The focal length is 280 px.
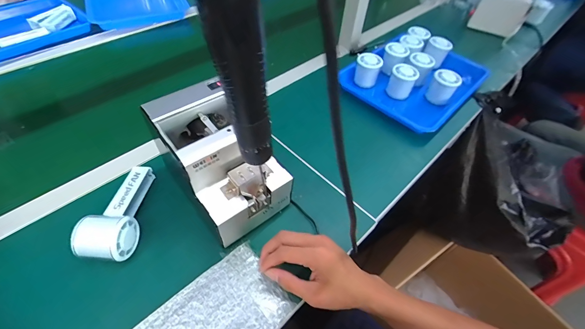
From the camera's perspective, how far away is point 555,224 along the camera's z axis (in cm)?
70.8

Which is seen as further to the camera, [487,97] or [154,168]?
[487,97]

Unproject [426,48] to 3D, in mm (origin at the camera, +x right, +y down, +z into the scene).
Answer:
(329, -285, 690)

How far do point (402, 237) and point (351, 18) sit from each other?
667 millimetres

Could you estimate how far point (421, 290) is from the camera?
3.529 ft

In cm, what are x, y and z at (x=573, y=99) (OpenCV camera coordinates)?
(139.1, -32.3, 138.7)

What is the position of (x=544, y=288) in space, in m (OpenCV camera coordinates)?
(0.766, 0.378, 0.854)

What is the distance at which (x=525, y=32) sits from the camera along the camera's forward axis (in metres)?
0.869

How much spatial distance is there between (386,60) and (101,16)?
0.764 m

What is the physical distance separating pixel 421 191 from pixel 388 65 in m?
0.350

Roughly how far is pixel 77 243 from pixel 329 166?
1.468 feet

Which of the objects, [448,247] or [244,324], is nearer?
[244,324]

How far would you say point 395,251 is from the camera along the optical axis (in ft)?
3.085

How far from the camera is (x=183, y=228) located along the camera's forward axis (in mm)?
431

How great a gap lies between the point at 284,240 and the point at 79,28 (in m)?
0.813

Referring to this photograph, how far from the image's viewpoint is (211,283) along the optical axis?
376mm

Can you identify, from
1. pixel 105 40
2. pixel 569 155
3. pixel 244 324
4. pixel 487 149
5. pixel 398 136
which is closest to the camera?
pixel 244 324

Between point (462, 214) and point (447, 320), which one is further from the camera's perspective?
point (462, 214)

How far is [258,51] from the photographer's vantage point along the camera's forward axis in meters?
0.194

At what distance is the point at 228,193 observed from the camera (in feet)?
1.217

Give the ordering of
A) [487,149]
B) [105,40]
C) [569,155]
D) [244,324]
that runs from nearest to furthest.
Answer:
[244,324] < [487,149] < [105,40] < [569,155]

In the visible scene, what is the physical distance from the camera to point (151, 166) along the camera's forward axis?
46.0 cm

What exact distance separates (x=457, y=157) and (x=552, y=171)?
1.041 ft
